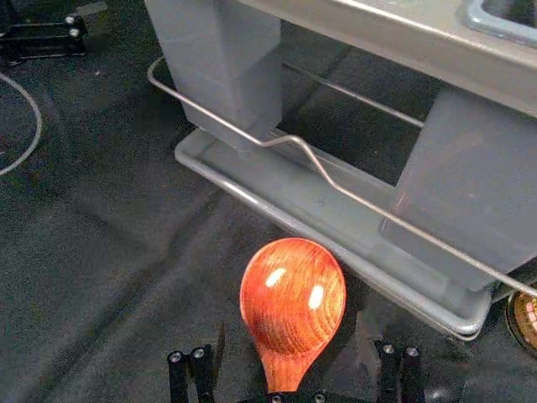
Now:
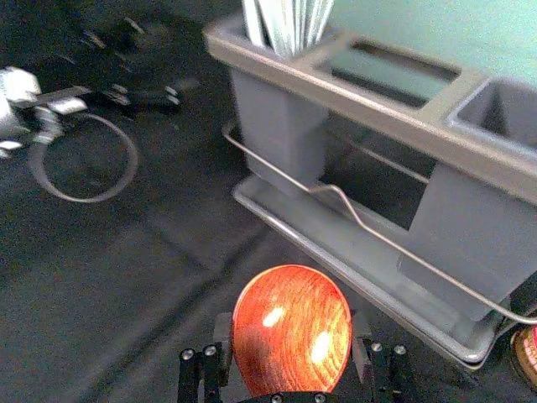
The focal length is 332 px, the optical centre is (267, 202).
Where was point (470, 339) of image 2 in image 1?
[464, 307]
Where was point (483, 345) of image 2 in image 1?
[480, 314]
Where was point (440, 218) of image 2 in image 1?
[439, 172]
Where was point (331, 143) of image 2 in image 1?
[291, 83]
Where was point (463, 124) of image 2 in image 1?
[494, 21]
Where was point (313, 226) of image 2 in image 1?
[274, 186]
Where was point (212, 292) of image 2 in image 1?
[158, 278]
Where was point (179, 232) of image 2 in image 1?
[112, 206]
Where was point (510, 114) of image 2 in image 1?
out of view
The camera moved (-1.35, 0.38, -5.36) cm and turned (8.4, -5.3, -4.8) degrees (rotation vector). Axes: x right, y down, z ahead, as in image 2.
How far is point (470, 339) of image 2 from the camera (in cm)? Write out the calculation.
Same point in image 1: (464, 307)
Lens distortion: small
Corrected for the turn = (464, 307) rotated by (-8.4, 5.3, 4.8) degrees = (510, 393)
Disparity in y = 393 − 339 = 54 px
Pixels from centre = 393 − 202 = 191 px
Depth = (focal length × move down − pixels from centre × move ahead) / disparity = (332 × 0.38 − 191 × (-5.36)) / 54 = (126.16 − (-1023.76)) / 54 = 1149.92 / 54 = 21.3 cm
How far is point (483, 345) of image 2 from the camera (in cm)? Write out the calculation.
Same point in image 1: (480, 314)
Lens distortion: small
Corrected for the turn = (480, 314) rotated by (-8.4, 5.3, 4.8) degrees = (530, 404)
Disparity in y = 404 − 345 = 59 px
Pixels from centre = 404 − 202 = 202 px
Depth = (focal length × move down − pixels from centre × move ahead) / disparity = (332 × 0.38 − 202 × (-5.36)) / 59 = (126.16 − (-1082.72)) / 59 = 1208.88 / 59 = 20.5 cm
